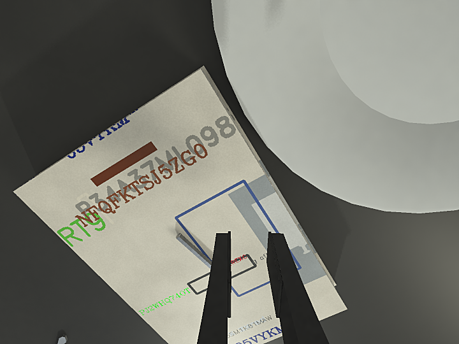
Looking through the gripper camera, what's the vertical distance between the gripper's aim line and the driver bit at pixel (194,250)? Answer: down by 2.3 centimeters
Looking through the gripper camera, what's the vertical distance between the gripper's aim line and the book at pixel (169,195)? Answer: up by 1.2 centimeters
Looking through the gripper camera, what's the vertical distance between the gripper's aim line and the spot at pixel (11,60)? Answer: up by 8.2 centimeters
